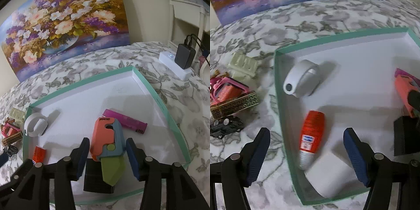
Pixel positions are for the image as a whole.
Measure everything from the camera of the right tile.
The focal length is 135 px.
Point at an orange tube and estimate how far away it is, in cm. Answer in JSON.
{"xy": [311, 133], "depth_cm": 15.6}
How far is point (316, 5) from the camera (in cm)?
31.9
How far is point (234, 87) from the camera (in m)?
0.205
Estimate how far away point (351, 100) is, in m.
0.186
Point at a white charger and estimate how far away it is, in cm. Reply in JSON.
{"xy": [328, 172], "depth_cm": 12.7}
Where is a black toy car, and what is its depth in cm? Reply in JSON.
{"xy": [225, 125], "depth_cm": 17.3}
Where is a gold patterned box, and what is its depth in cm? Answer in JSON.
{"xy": [235, 104], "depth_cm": 18.4}
